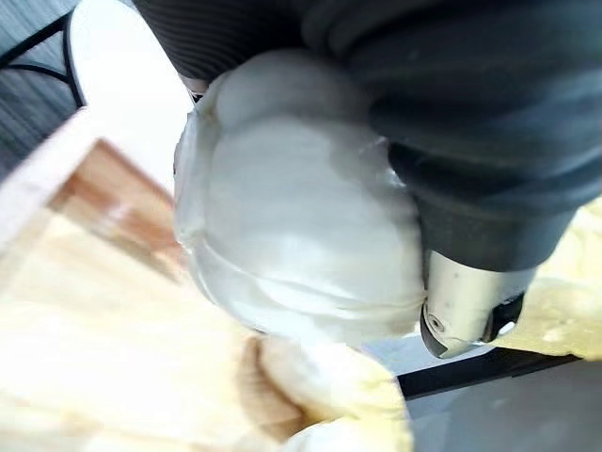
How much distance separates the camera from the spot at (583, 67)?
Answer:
4.3cm
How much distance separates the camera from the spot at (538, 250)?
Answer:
6.6cm
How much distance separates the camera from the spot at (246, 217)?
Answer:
7.5cm
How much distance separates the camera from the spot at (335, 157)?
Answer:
7.2cm
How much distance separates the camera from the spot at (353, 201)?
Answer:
7.4cm
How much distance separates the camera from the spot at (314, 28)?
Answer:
6.2cm
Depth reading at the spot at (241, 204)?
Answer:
7.5cm
